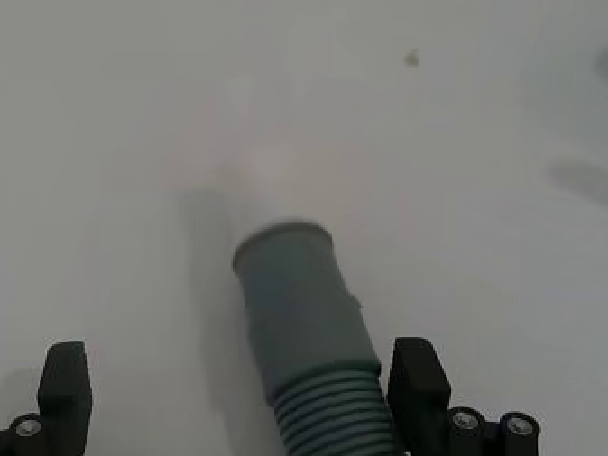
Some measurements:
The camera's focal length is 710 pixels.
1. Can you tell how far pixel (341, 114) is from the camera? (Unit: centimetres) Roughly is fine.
23 centimetres
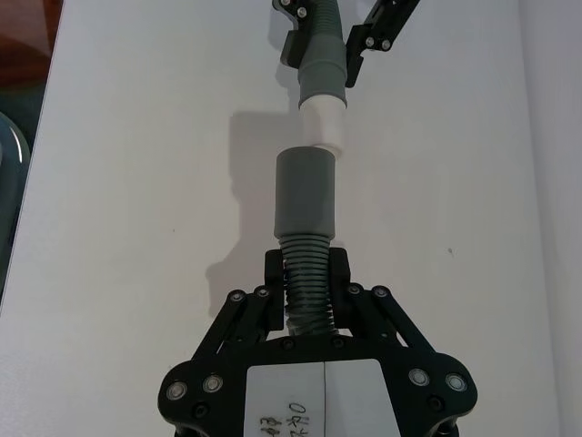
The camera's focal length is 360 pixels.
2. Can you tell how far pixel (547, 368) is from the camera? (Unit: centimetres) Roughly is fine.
34 centimetres
